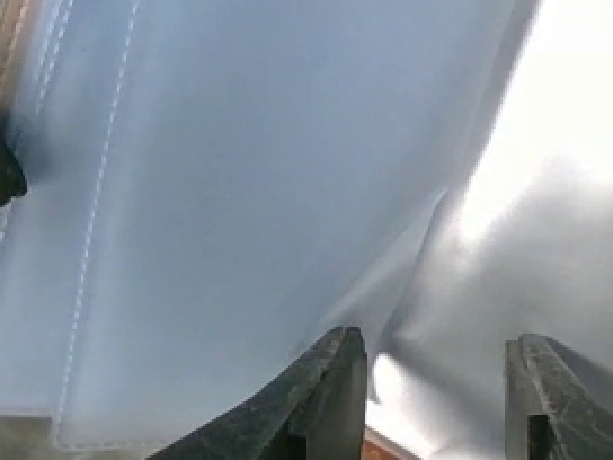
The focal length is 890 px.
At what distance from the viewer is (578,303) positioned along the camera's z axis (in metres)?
0.143

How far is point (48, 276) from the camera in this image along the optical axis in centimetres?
12.6

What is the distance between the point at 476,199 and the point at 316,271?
0.029 m

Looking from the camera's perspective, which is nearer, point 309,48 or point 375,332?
point 309,48

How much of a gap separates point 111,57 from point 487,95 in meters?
0.056

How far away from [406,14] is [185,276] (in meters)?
0.048

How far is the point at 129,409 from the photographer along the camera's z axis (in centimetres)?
14.0

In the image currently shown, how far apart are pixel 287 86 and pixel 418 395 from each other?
0.070 m

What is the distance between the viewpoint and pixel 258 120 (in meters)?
0.121

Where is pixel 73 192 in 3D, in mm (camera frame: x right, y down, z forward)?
(-29, -5, 120)

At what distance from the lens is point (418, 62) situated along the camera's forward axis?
12.4 centimetres

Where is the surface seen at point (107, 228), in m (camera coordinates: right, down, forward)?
(-0.026, 0.000, 0.123)

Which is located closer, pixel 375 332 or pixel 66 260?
pixel 66 260

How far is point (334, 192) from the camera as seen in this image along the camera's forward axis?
0.132m

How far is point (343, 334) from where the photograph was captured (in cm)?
14.4

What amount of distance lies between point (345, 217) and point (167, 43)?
3.9cm

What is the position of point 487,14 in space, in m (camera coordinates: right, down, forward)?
(0.026, -0.031, 0.125)

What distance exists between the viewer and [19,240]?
0.123 meters

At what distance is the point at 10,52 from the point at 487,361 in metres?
0.090

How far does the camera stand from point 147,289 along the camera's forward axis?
130 mm
